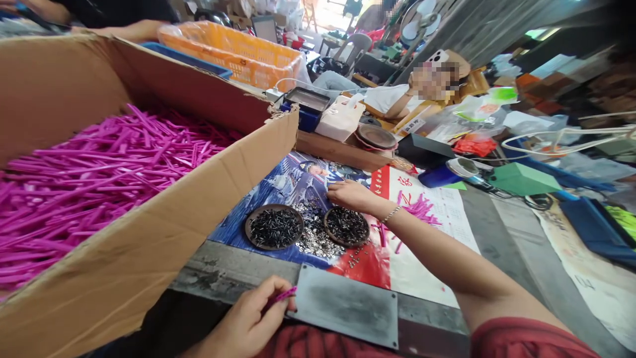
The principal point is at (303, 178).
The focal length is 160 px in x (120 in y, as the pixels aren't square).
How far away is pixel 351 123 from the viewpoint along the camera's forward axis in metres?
0.37

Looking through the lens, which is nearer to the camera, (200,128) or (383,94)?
(200,128)

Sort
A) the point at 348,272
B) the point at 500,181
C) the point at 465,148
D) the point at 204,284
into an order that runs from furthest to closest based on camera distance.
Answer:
1. the point at 465,148
2. the point at 500,181
3. the point at 348,272
4. the point at 204,284

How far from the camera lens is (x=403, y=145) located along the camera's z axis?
559 millimetres

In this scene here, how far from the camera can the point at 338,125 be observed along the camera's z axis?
1.232ft

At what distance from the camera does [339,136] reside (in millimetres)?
401

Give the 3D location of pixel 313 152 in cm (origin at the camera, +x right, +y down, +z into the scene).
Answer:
(3.0, -10.9, 48.9)

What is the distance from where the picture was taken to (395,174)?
54.0cm

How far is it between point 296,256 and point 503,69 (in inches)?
83.50

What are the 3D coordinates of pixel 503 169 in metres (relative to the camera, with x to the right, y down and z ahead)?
(0.831, -0.054, 0.652)

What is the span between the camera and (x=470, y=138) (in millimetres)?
709

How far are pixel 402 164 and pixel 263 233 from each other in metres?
0.52

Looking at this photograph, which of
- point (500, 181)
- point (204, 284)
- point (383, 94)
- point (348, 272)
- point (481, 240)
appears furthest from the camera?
point (383, 94)

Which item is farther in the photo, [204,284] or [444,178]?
[444,178]

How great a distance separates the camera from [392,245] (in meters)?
0.38

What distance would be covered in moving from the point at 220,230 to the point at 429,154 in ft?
2.23

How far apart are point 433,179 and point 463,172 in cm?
8.8

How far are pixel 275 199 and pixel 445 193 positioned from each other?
23.17 inches

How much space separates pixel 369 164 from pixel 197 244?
18.60 inches

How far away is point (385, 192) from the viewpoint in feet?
1.56

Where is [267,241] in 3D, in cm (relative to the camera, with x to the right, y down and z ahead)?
(-6.9, 16.0, 30.1)

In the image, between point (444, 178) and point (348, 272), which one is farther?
point (444, 178)

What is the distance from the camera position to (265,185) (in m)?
0.39
